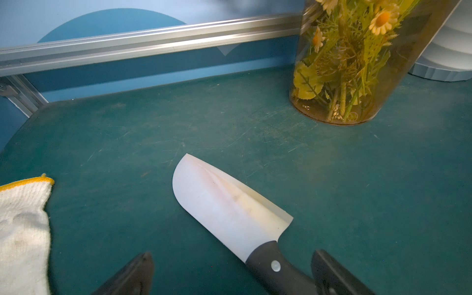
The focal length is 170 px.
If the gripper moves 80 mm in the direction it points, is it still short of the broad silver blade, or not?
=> No
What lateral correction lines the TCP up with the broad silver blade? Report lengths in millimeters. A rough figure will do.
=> Best guess: 5 mm to the right.
